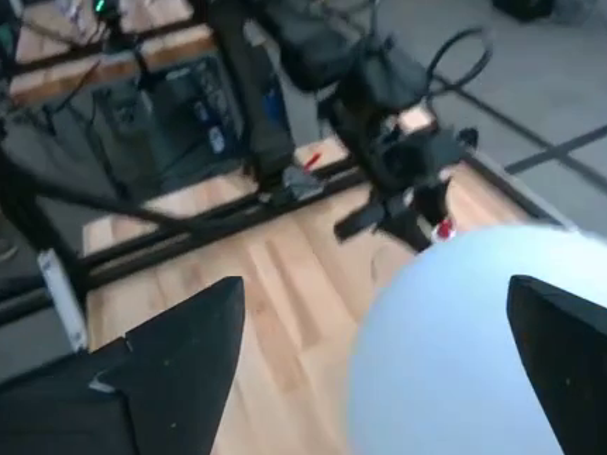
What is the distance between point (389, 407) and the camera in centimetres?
23.0

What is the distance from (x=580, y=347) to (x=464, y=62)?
323.0 cm

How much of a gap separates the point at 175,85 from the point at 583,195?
226.0 cm

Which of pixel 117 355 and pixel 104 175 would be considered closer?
pixel 117 355

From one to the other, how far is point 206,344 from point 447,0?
4.363m

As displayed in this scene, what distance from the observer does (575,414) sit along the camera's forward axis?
0.084m

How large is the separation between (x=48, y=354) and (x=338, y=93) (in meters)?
1.782

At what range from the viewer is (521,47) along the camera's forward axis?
297.8cm

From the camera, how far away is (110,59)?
1.566 metres

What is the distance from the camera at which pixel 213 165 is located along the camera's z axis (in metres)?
2.105

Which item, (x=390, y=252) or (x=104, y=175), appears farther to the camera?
(x=104, y=175)

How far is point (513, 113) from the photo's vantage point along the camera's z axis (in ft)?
7.987

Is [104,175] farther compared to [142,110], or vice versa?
[142,110]

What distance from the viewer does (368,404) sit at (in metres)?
0.239

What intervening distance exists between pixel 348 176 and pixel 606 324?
2.674 feet

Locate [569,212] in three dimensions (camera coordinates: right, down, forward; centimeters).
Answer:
(112.5, -6.5, 183.7)

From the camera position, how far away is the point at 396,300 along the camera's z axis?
0.832 feet

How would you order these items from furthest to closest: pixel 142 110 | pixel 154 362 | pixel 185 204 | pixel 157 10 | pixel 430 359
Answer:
1. pixel 142 110
2. pixel 157 10
3. pixel 185 204
4. pixel 430 359
5. pixel 154 362

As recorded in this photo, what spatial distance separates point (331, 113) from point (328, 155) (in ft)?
1.535

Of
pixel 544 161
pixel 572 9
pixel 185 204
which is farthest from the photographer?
pixel 572 9

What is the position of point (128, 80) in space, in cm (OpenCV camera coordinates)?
(-58.6, -49.5, 159.6)

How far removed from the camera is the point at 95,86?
1.578m

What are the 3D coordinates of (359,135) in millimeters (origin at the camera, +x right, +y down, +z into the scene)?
(58, -94, 466)
